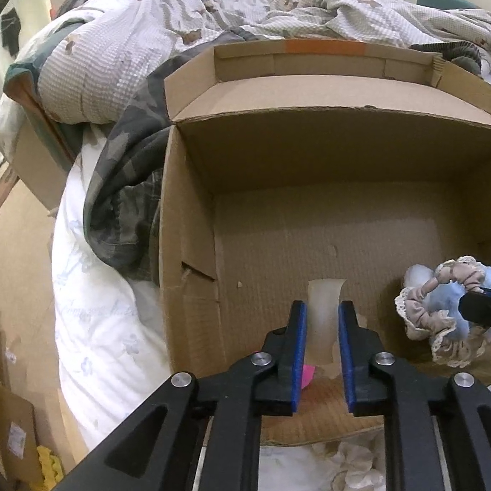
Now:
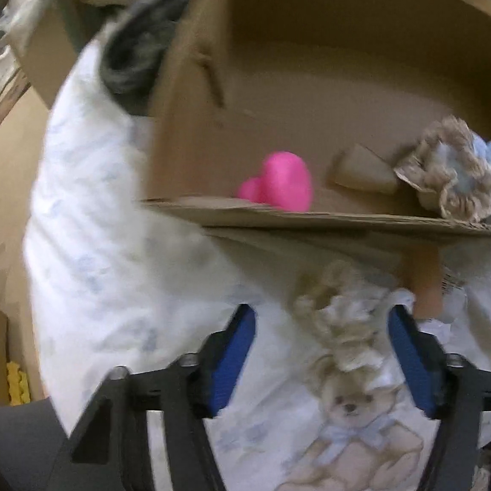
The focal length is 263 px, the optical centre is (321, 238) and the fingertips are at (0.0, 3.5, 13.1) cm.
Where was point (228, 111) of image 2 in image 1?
[222, 287]
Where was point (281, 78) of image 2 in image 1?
[264, 239]
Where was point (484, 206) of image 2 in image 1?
[475, 349]
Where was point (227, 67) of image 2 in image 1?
[210, 244]
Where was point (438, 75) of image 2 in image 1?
[417, 182]
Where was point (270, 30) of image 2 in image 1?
[242, 183]
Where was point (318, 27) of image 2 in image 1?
[288, 173]
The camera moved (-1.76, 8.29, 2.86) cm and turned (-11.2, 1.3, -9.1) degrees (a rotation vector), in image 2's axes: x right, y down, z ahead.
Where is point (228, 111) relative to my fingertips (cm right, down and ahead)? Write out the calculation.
In image 1: (222, 287)
Lens distortion: too large to triangulate
Estimated depth ~ 17.7 cm
Right of the camera ~ -7.3 cm
Down from the camera ~ -9.9 cm
Offset = (right, down, depth) - fingertips = (-7.3, -9.9, 17.7) - (0.0, 3.5, 13.1) = (-7.3, -13.4, 4.6) cm
Between the fingers? no
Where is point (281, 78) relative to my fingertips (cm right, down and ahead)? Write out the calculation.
In image 1: (264, 239)
Lens distortion: too large to triangulate
Estimated depth ~ 18.7 cm
Right of the camera ~ -3.3 cm
Down from the camera ~ -13.3 cm
Offset = (right, down, depth) - fingertips = (-3.3, -13.3, 18.7) - (0.0, 3.5, 13.1) = (-3.3, -16.8, 5.6) cm
Between the fingers? no
